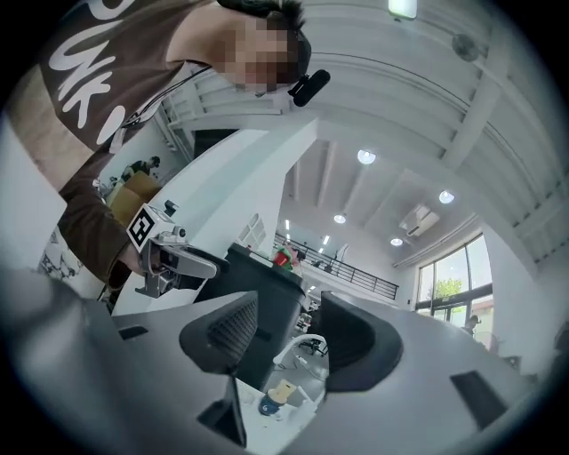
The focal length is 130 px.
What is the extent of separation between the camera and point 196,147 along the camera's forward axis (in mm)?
2173

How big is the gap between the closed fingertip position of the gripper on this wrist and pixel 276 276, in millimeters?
571

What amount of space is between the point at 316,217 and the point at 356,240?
2737 millimetres

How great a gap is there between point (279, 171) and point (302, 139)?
0.406 meters

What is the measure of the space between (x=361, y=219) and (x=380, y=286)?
3.537m

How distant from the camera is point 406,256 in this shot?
5360mm

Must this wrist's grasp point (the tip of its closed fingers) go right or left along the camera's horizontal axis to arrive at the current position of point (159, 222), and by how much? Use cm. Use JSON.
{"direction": "left", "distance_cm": 22.6}

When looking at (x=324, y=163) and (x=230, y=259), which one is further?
(x=324, y=163)

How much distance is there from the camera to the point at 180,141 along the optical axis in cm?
227.7

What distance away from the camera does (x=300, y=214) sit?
8.441 m

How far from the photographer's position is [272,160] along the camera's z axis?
2.392ft

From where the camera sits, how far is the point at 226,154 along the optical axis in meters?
1.247

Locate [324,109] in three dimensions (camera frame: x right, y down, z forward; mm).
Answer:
(430, -1264, 1155)

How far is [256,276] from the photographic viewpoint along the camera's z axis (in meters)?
0.648

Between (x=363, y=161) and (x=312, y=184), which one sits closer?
(x=363, y=161)

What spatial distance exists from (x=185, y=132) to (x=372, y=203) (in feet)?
23.057

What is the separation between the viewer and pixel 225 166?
656 millimetres

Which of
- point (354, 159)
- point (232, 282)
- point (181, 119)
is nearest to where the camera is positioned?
point (232, 282)

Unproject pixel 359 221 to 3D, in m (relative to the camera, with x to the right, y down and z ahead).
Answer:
(3.991, -0.248, 6.677)

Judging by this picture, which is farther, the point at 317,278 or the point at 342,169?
the point at 317,278

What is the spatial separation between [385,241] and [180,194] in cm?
869.4

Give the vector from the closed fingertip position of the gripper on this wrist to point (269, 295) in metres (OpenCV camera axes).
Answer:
(-0.067, 0.279, 0.495)

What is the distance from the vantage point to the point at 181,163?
2.908 m

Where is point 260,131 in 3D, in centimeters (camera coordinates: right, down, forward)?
(-31.5, -119.5, 146.5)

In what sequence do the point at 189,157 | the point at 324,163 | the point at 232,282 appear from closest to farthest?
the point at 232,282, the point at 189,157, the point at 324,163

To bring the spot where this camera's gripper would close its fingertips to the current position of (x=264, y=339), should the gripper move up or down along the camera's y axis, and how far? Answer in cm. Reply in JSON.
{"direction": "down", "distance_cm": 45.9}

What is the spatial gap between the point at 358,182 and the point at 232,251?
232.16 inches
